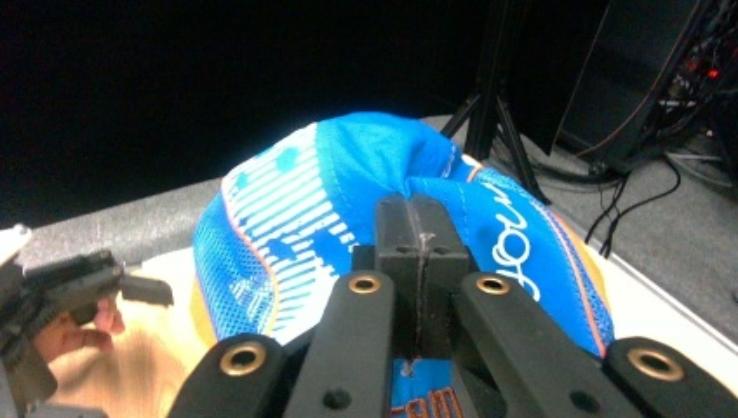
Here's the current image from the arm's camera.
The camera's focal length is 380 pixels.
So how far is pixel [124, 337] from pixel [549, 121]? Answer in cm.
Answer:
about 140.9 centimeters
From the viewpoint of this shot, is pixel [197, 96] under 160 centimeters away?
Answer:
yes
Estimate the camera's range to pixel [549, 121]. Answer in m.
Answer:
about 1.366 meters
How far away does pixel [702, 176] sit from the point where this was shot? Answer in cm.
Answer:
about 150.3 centimeters
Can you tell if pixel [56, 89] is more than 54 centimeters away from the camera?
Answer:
yes
